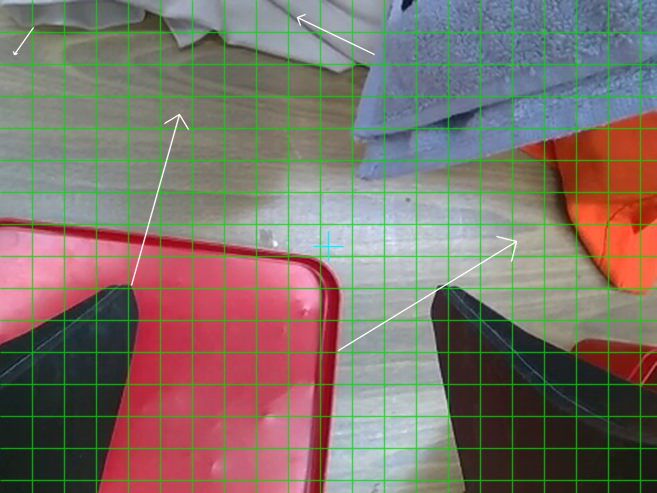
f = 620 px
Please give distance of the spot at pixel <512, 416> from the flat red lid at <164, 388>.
23.7 centimeters.
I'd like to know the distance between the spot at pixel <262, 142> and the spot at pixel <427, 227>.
10.9 centimeters.
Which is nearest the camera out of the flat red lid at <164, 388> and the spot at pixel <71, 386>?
The spot at pixel <71, 386>.
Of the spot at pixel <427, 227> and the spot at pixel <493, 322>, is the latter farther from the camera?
No.
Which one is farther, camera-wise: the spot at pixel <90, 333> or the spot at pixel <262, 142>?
The spot at pixel <262, 142>.
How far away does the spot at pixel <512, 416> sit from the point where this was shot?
9.6 centimeters.
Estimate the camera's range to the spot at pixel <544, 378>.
9.1 centimeters.
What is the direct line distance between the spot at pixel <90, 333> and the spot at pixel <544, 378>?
8.2 centimeters.
